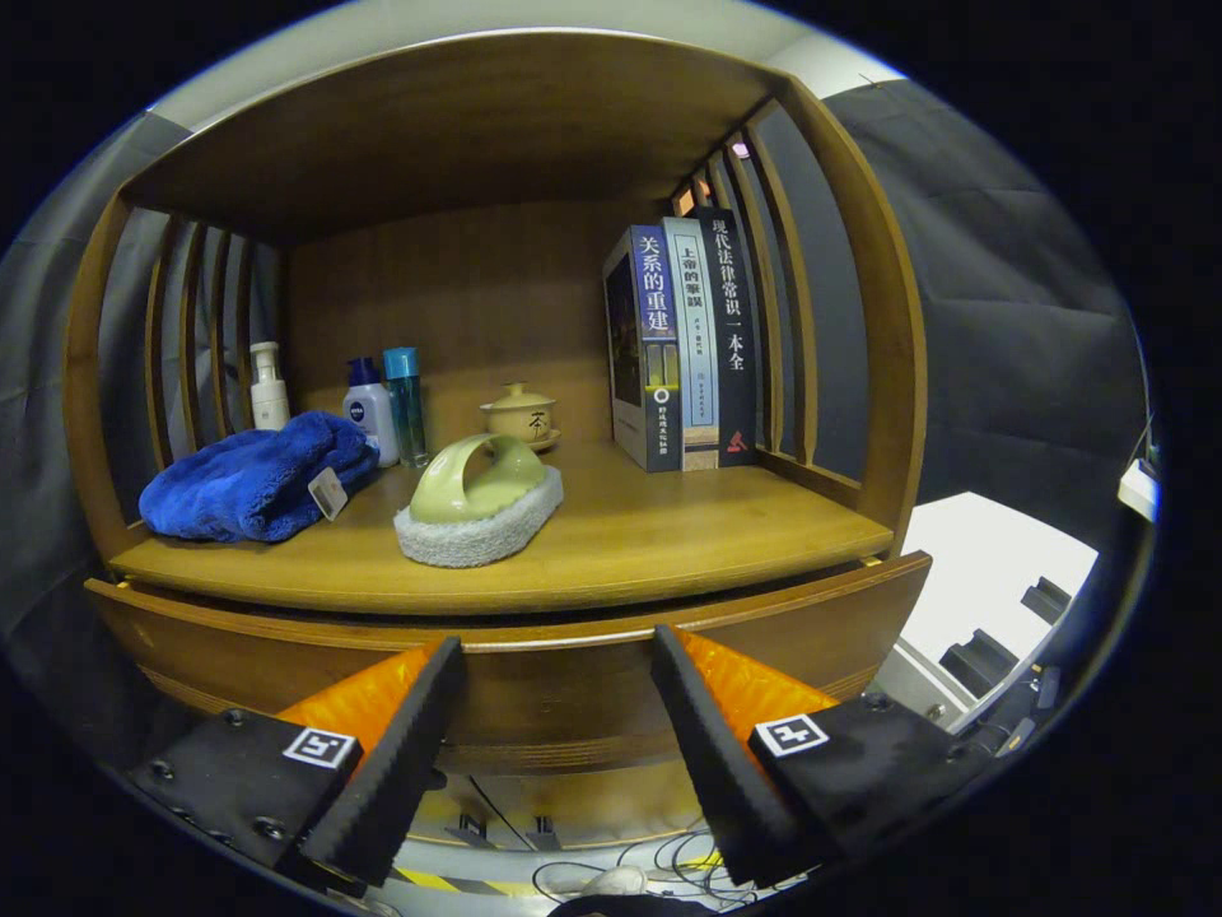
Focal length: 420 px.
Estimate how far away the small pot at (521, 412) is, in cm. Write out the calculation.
True span ≈ 6.8 cm
Edge pixels: (490, 403), (552, 418)
Span in pixels = √((552 - 490)² + (418 - 403)²) = 64 px
Distance from the camera = focal length × true span / span in pixels = 420 × 6.8 / 64 = 44.6 cm
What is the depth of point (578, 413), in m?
0.529
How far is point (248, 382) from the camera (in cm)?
39.4
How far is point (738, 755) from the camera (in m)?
0.060
